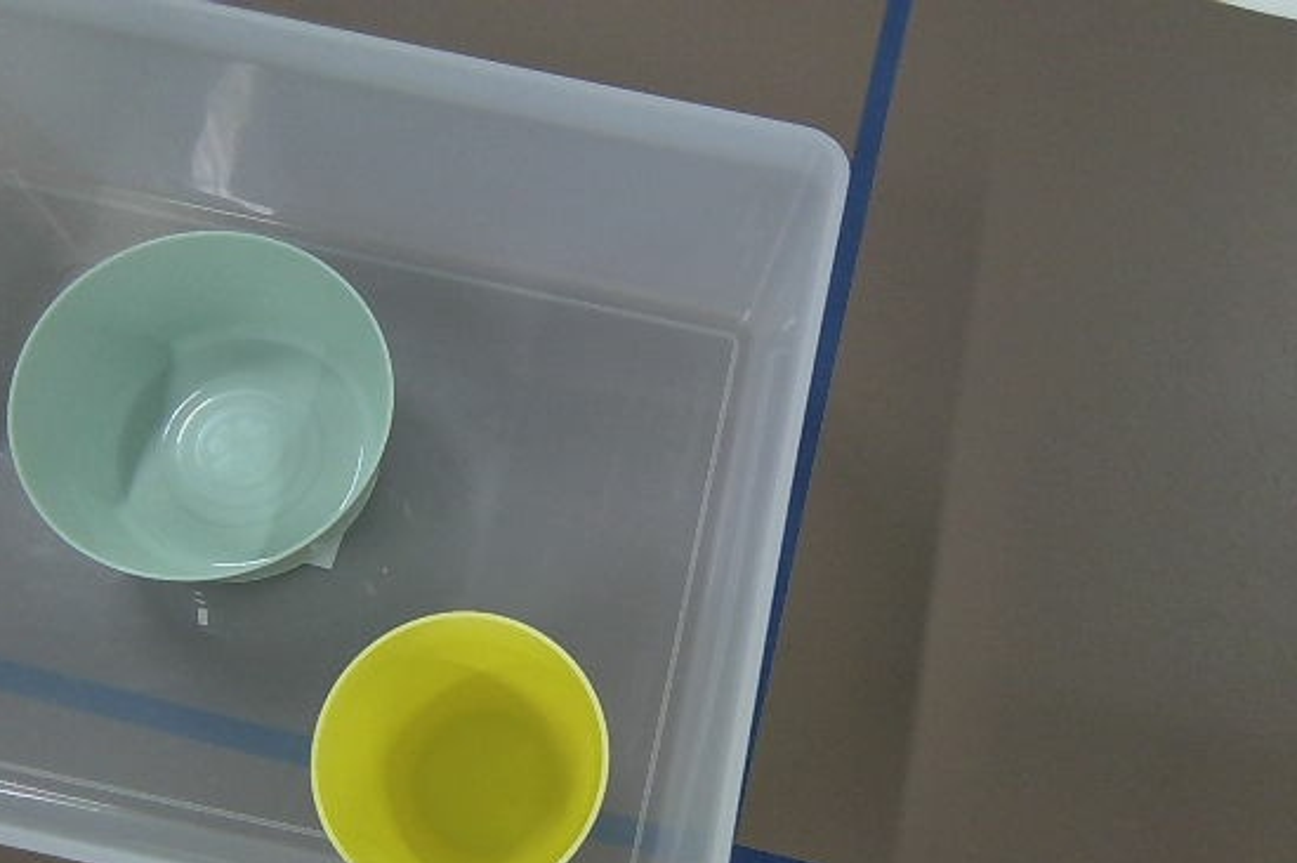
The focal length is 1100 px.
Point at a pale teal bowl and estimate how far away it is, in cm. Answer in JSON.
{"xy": [201, 394], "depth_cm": 39.3}
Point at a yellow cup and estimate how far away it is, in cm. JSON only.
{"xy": [463, 729], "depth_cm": 36.4}
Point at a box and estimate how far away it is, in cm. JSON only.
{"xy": [588, 265], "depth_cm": 40.0}
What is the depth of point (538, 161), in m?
0.352
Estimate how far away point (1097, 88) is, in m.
0.449
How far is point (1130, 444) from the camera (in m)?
0.408
